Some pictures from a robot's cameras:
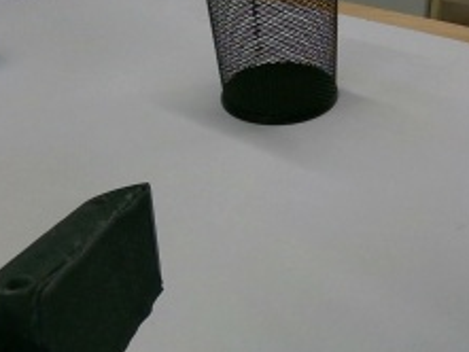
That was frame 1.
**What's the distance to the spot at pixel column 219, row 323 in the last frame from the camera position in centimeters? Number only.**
18.9

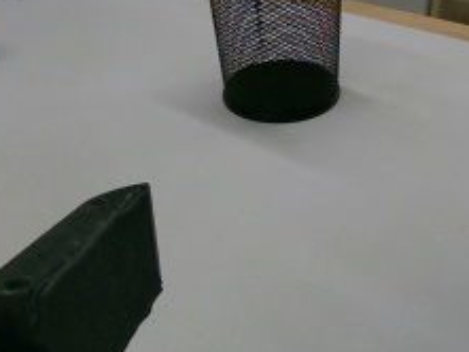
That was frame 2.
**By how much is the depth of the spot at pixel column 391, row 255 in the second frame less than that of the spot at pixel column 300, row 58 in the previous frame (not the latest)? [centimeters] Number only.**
7.6

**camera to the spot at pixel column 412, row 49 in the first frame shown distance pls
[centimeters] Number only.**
37.8

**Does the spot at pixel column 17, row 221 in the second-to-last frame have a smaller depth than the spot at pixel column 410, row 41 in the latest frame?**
yes

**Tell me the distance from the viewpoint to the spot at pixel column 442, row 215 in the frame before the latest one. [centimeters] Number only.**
21.7

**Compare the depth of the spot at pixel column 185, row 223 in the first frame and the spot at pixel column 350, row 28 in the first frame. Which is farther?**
spot at pixel column 350, row 28 in the first frame

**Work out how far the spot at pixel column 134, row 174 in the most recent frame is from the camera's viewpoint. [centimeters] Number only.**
27.6

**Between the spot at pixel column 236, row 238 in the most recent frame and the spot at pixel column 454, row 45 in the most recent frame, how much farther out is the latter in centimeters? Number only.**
14.7

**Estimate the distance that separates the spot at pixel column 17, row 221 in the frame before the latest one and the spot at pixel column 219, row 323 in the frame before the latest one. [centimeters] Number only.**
12.9

